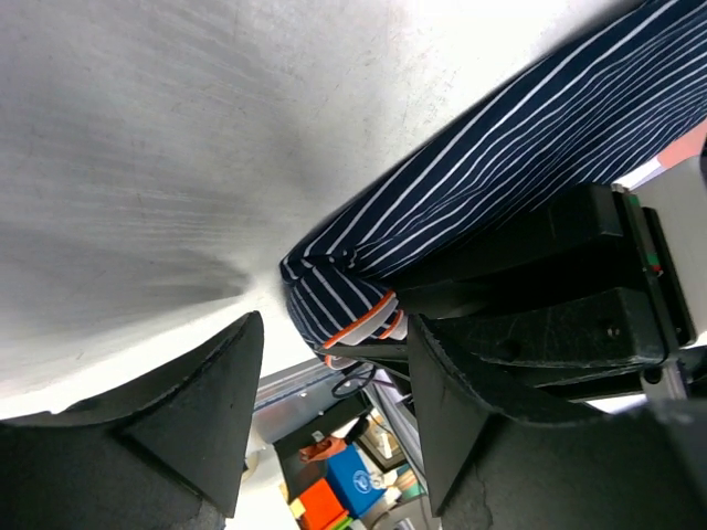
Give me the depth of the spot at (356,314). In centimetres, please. 15.3 centimetres
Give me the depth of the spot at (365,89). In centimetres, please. 9.6 centimetres
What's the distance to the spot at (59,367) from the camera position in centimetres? 12.4 centimetres
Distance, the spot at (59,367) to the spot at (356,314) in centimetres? 9.2 centimetres
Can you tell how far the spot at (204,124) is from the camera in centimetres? 7.9 centimetres
